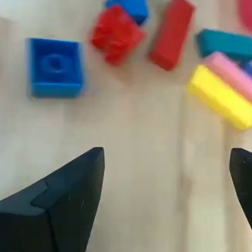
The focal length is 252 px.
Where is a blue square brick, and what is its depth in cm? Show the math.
Pixel: (56, 66)
Edge pixels: (56, 39), (56, 97)
Span in the image = 97 - 39 = 58 px
Physical span ≈ 3.7 cm
Distance from the camera = focal length * physical span / span in the image = 252 * 3.7 / 58 = 16.1 cm
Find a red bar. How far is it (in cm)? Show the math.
Pixel: (171, 31)
Edge pixels: (158, 27), (186, 37)
Span in the image = sqrt((186 - 158)^2 + (37 - 27)^2) = 30 px
Physical span ≈ 2.7 cm
Distance from the camera = focal length * physical span / span in the image = 252 * 2.7 / 30 = 22.7 cm
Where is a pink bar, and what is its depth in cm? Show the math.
Pixel: (246, 80)
Edge pixels: (232, 88), (245, 71)
Span in the image = sqrt((245 - 232)^2 + (88 - 71)^2) = 21 px
Physical span ≈ 2.0 cm
Distance from the camera = focal length * physical span / span in the image = 252 * 2.0 / 21 = 24.0 cm
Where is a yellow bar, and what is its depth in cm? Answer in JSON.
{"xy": [221, 96], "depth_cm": 22.7}
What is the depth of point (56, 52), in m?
0.161
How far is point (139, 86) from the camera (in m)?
0.206
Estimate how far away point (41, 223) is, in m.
0.056
